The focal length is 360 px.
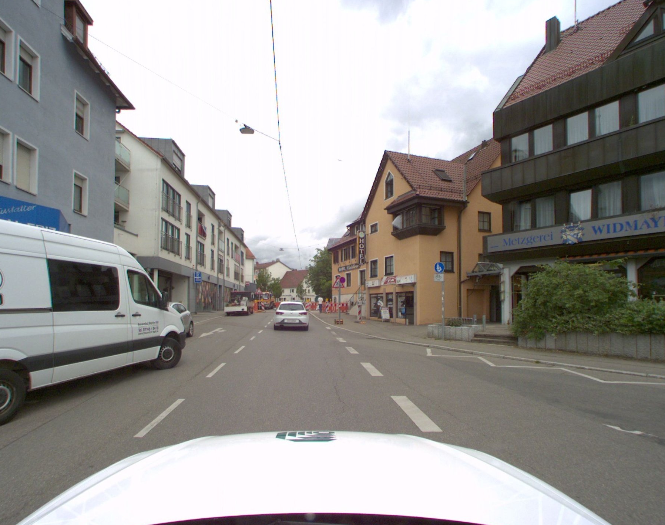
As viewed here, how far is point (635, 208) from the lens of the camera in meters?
13.4

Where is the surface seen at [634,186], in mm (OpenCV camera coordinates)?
(10186, -2475, 13522)

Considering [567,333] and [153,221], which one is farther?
[153,221]

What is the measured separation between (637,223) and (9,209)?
19161mm

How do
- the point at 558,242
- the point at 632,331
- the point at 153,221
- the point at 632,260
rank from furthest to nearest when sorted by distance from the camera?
the point at 153,221, the point at 558,242, the point at 632,260, the point at 632,331

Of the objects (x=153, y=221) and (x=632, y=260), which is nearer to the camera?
(x=632, y=260)

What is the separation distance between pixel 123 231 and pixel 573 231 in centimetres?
2333

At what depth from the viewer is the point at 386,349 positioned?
11.7 meters

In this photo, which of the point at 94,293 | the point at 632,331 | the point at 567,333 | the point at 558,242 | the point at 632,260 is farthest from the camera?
the point at 558,242

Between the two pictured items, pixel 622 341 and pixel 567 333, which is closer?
pixel 622 341

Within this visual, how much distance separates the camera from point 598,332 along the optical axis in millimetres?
10334

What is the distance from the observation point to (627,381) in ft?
24.0

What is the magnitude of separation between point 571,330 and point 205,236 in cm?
3164

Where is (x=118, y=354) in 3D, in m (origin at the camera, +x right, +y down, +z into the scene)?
(-3.82, 1.61, 5.96)

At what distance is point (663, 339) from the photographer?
9486 mm

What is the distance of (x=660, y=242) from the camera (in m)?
12.6

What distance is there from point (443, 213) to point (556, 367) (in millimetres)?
15339

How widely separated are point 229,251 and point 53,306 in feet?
144

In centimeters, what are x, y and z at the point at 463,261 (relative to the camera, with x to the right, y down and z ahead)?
(808, 5, 2352)

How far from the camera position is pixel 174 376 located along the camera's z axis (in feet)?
21.9

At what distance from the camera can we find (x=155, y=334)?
23.1 feet

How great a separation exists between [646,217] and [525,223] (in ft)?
13.6

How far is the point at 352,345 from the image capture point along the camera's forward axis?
1217cm
